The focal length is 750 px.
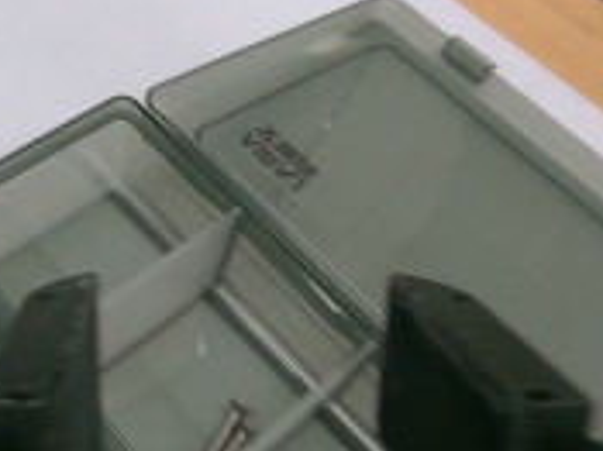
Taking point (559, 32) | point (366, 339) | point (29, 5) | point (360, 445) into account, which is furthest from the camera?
point (559, 32)

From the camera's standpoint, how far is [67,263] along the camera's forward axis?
21.9 cm

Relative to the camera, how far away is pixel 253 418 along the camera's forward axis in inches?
8.16

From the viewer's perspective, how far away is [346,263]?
0.241m

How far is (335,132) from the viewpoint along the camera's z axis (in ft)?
0.875

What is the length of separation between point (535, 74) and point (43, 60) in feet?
0.625

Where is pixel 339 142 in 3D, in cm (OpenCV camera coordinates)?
(1.2, -2.8, 26.5)

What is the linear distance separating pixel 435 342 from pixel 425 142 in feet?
0.656

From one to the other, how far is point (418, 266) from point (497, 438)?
178mm

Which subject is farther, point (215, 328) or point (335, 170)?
point (335, 170)

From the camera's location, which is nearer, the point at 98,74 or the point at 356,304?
the point at 356,304

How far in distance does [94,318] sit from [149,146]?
0.129 m

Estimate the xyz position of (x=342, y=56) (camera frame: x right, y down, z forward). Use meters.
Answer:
(0.014, -0.061, 0.285)

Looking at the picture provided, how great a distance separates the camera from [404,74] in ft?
0.968

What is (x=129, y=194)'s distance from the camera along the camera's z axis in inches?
9.28

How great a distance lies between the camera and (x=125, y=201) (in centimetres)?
23.5

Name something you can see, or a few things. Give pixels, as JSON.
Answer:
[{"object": "small screw", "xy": [225, 442]}]

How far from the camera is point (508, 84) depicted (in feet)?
0.984
